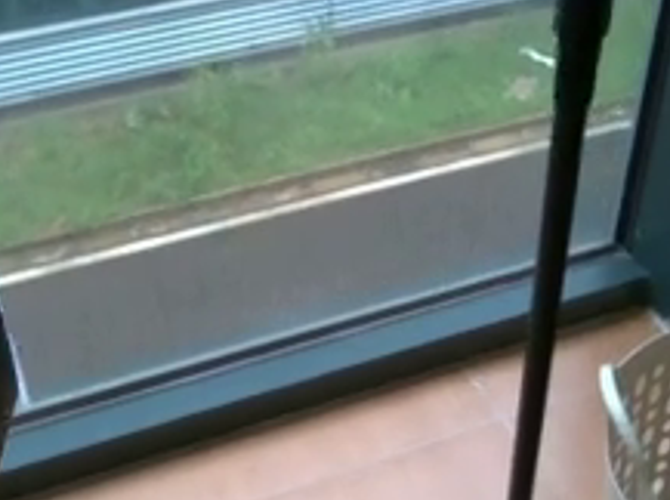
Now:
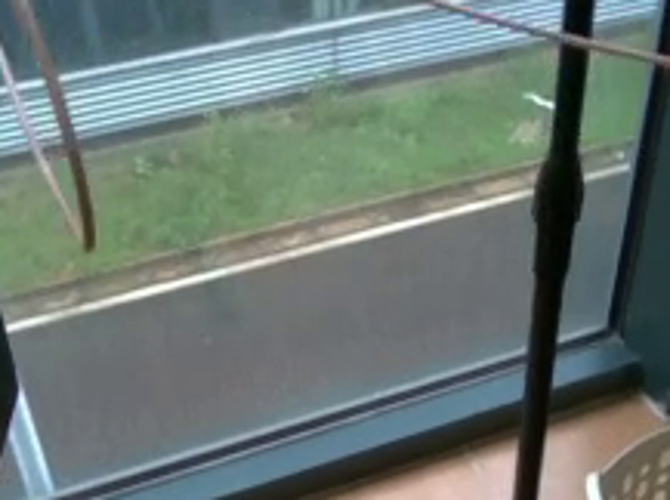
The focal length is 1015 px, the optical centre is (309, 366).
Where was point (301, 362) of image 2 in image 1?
[291, 268]
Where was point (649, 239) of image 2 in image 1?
[660, 145]
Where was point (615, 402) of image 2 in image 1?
[621, 320]
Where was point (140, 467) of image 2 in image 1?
[120, 378]
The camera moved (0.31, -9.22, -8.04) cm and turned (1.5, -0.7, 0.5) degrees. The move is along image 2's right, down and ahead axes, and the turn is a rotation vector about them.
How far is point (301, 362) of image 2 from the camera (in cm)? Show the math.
Same point in image 1: (291, 268)
Lens distortion: small
Without the rotation = (291, 268) rotated by (-1.5, 0.7, -0.5) degrees = (303, 295)
Shift in y = 295 - 362 = -67 px
Pixels from centre = 295 - 366 = -71 px
Depth = (focal length × move down - pixels from centre × move ahead) / shift = (1015 × (-9.22) - (-71) × (-8.04)) / (-67) = (-9358.3 - 570.84) / (-67) = -9929.14 / (-67) = 148.2 cm
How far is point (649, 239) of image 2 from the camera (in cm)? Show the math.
Same point in image 1: (660, 145)
Lens distortion: small
Without the rotation = (660, 145) rotated by (-1.5, 0.7, -0.5) degrees = (670, 169)
Shift in y = 169 - 239 = -70 px
Pixels from centre = 169 - 366 = -197 px
Depth = (focal length × move down - pixels from centre × move ahead) / shift = (1015 × (-9.22) - (-197) × (-8.04)) / (-70) = (-9358.3 - 1583.88) / (-70) = -10942.18 / (-70) = 156.3 cm
